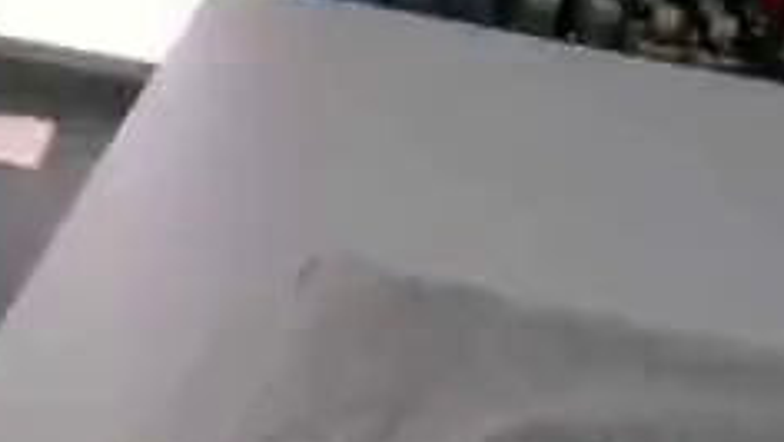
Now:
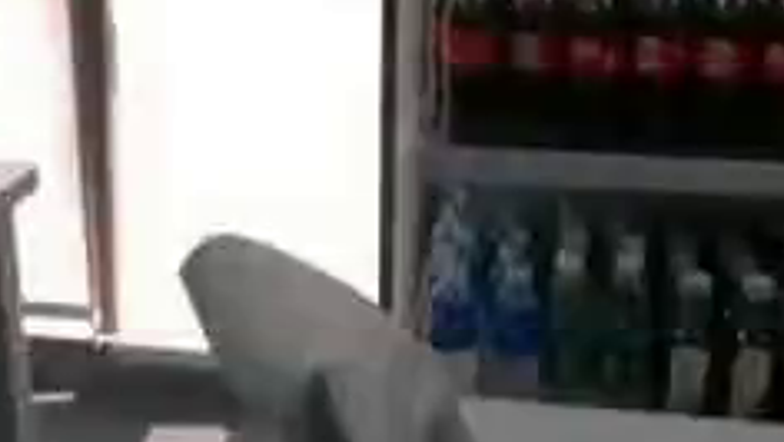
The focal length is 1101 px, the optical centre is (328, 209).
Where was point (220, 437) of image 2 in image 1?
[45, 129]
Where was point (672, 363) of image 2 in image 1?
hidden
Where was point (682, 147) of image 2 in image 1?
out of view
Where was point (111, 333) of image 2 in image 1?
out of view
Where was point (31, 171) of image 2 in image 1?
out of view
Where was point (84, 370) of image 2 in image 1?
out of view
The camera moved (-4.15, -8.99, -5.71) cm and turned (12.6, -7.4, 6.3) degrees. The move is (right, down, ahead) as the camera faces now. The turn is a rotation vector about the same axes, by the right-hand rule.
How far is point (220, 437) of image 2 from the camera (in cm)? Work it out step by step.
Same point in image 1: (45, 129)
Lens distortion: small
Corrected for the turn = (45, 129) rotated by (-12.6, 7.4, -6.3) degrees = (197, 395)
Disparity in y = 395 - 437 = -42 px
Pixels from centre = 395 - 209 = 186 px
Depth = (focal length · move down - pixels from centre · move ahead) / disparity = (1101 · (-8.99) - 186 · (-5.71)) / (-42) = (-9897.99 - (-1062.06)) / (-42) = -8835.93 / (-42) = 210.4 cm
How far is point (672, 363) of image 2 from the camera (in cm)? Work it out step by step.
Same point in image 1: hidden, so can't triangulate
Depth by eye ≈ 134.0 cm
